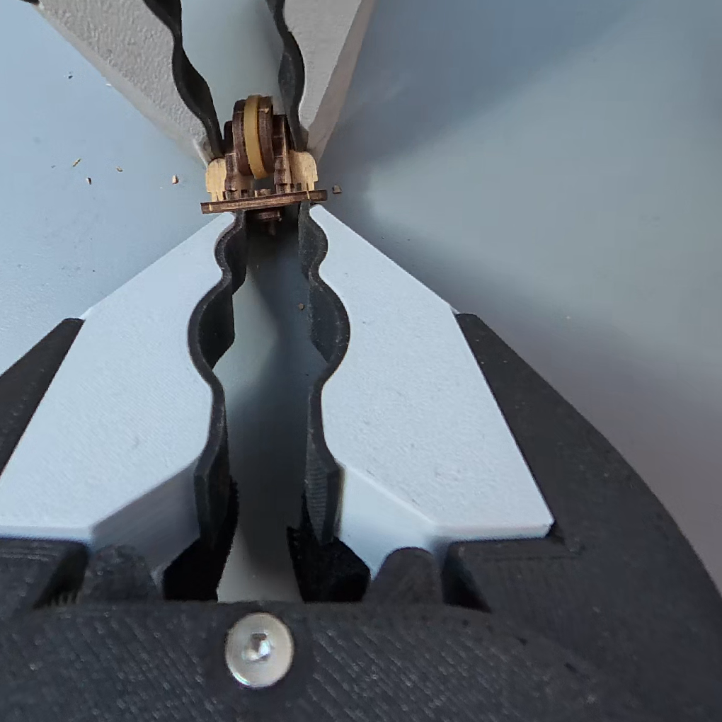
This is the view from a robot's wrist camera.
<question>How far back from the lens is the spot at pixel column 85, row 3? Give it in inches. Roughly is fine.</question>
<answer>3</answer>
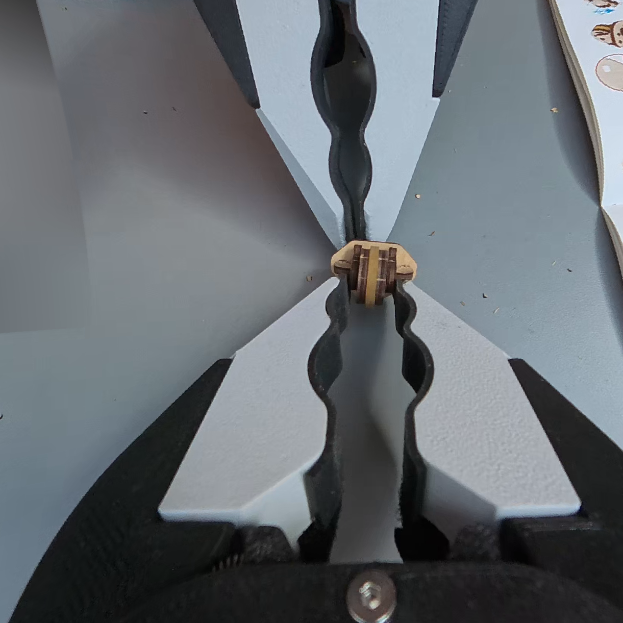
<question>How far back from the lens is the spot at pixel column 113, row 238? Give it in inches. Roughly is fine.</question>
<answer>8</answer>
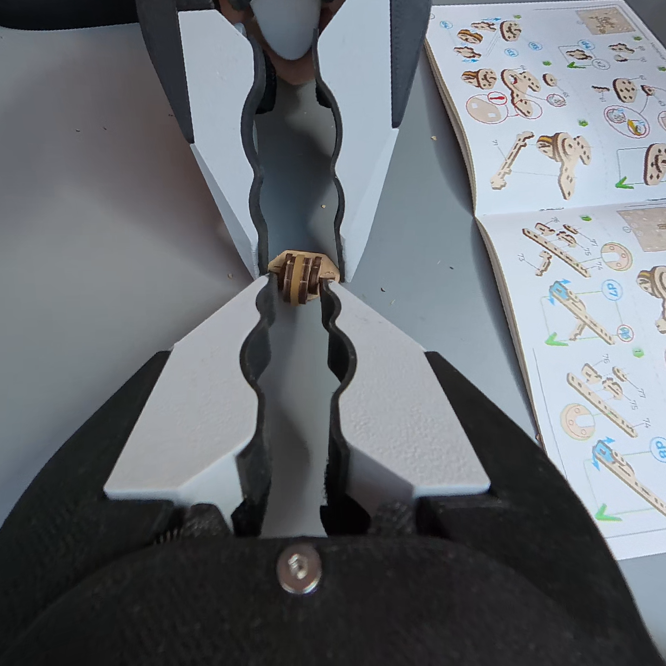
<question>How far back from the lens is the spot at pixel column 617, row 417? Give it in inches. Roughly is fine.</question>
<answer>7</answer>
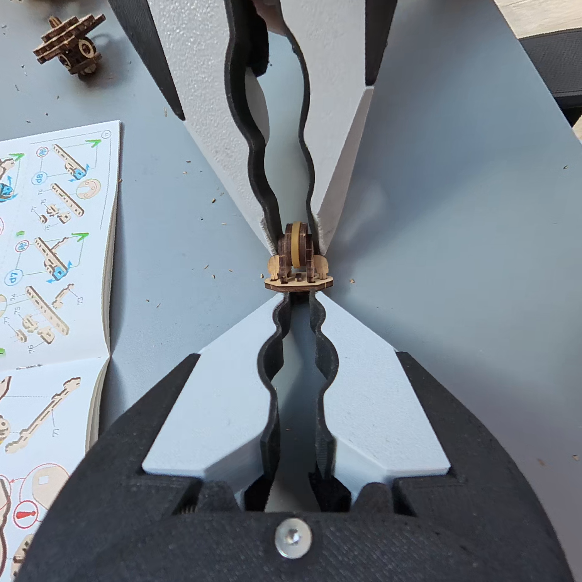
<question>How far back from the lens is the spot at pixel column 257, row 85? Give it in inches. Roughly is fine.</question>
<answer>6</answer>
